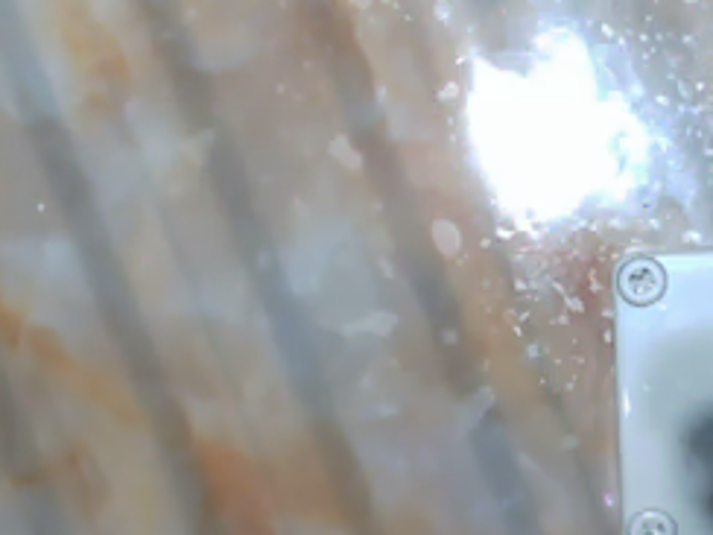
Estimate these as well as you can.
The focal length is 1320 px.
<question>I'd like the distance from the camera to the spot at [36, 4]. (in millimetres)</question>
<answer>422</answer>
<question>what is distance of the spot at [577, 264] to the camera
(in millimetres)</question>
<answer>389</answer>
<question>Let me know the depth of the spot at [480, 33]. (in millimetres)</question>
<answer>394</answer>
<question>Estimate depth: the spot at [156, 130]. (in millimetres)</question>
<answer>415</answer>
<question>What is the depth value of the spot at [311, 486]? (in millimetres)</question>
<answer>406</answer>
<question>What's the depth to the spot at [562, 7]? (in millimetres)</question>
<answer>389</answer>
